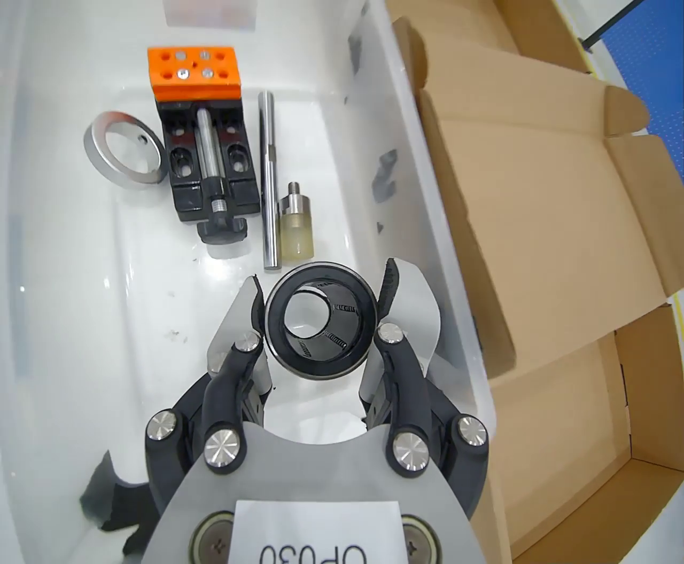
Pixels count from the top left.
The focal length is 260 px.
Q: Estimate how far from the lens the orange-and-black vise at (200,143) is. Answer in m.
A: 0.180 m.
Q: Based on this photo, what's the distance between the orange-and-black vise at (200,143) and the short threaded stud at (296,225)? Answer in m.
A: 0.087 m.
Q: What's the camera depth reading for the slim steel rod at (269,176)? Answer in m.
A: 0.211 m.
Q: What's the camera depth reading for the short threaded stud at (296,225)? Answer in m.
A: 0.196 m.
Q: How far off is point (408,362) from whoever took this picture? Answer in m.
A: 0.081 m.
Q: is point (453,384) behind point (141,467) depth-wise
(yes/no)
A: No.
